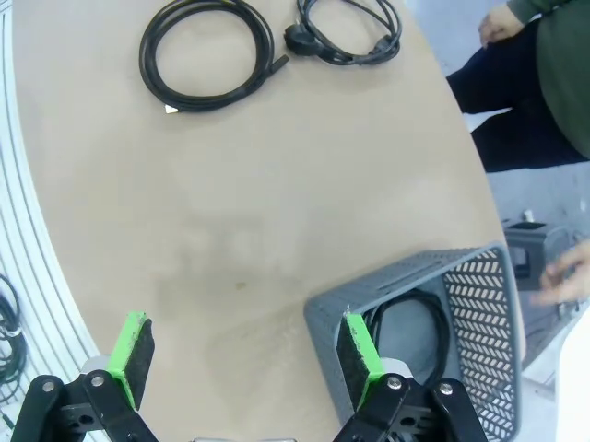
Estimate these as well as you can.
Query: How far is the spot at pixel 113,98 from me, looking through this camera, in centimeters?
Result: 34.1 centimeters
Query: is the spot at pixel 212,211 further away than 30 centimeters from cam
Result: yes
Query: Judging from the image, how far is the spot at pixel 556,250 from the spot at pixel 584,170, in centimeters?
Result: 134.3 centimeters
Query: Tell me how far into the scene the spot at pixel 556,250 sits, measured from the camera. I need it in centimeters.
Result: 117.9 centimeters
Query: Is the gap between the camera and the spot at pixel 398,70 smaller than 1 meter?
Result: yes
